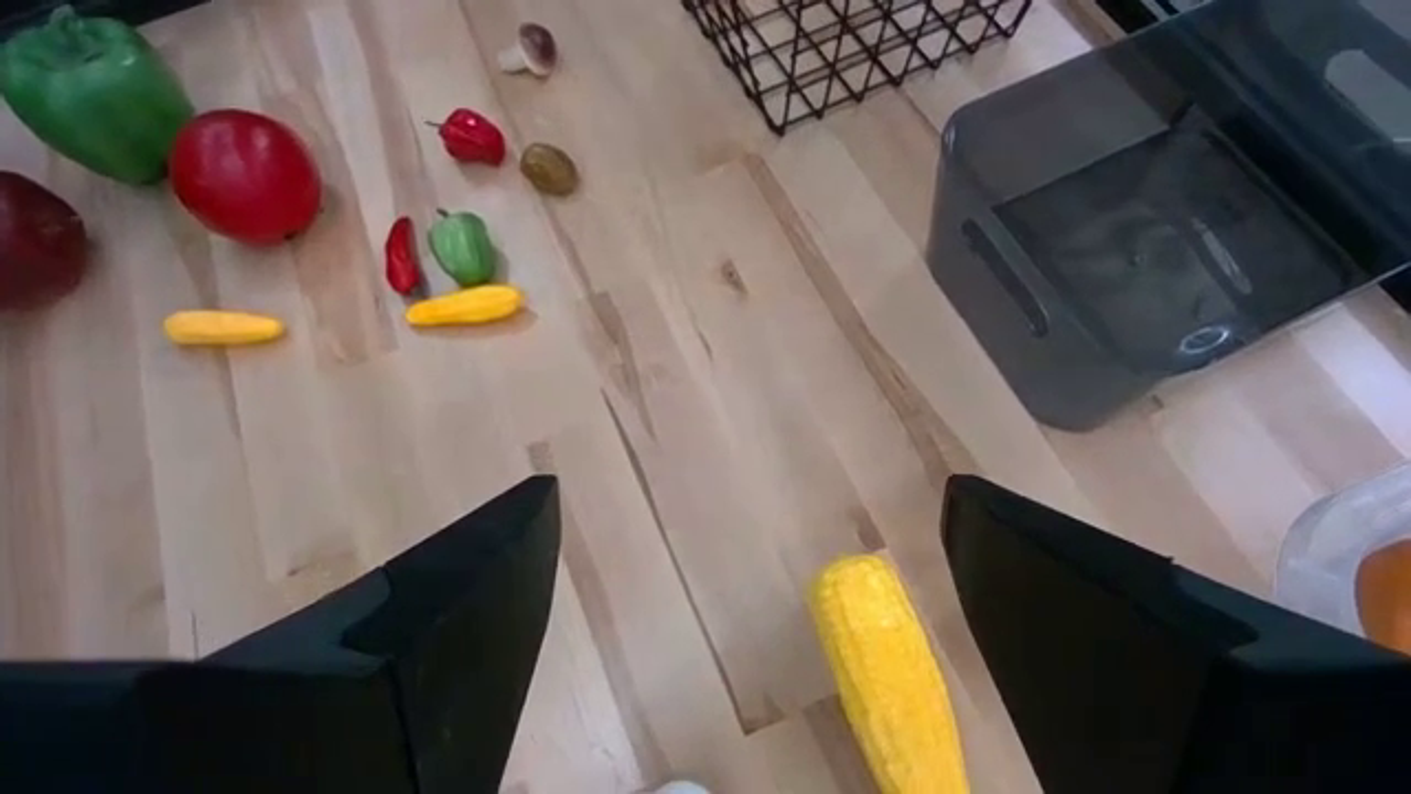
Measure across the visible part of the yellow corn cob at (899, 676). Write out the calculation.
Actual size ≈ 3.9 cm
Edge pixels: (837, 698), (938, 663)
Size in pixels = sqrt((938 - 837)^2 + (698 - 663)^2) = 107 px
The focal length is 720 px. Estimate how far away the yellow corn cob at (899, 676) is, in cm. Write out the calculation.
Depth = focal length * actual size / size in pixels = 720 * 3.9 / 107 = 26.2 cm
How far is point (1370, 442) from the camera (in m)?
0.312
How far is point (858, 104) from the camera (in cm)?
41.1
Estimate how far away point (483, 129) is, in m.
0.399
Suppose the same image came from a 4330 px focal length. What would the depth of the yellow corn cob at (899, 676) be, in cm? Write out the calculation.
Depth = focal length * actual size / size in pixels = 4330 * 3.9 / 107 = 157.8 cm
